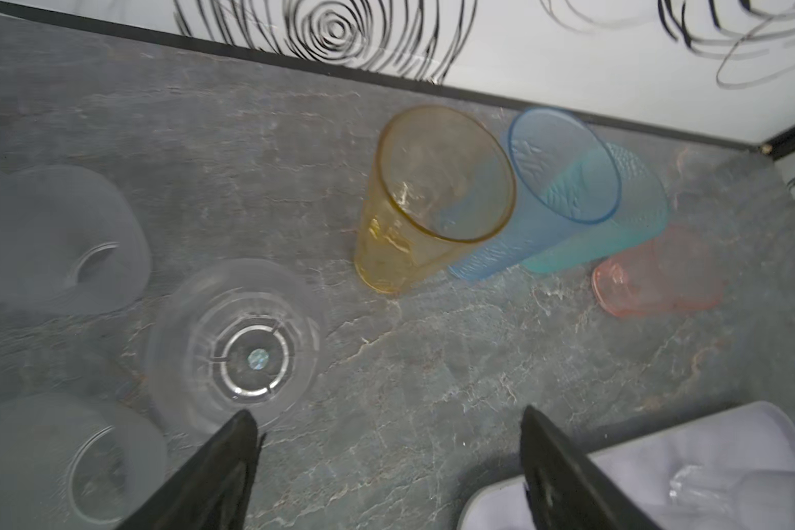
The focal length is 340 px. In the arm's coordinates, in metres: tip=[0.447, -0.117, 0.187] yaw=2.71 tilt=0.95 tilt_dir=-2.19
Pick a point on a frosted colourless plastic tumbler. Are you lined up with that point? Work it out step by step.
Frosted colourless plastic tumbler: pixel (68, 270)
Spot straight below the gripper: (322, 419)
Error right in the image ≈ -0.185 m
Error up in the image ≈ 0.090 m
Image right, in the arm's axes = (cos(yaw), sin(yaw)) = (cos(2.71), sin(2.71)) = (-0.908, 0.418)
Image up, in the arm's axes = (-sin(yaw), cos(yaw)) = (-0.418, -0.908)
Move = error right · image right + error up · image up = -0.185 · (-0.908, 0.418) + 0.090 · (-0.418, -0.908) = (0.130, -0.159) m
New position = tip + move = (0.447, -0.117) + (0.130, -0.159) = (0.577, -0.276) m
Distance to move = √(0.130² + (-0.159)²) = 0.205 m
Lined up (within 0.02 m)? 0.205 ≥ 0.02, so no
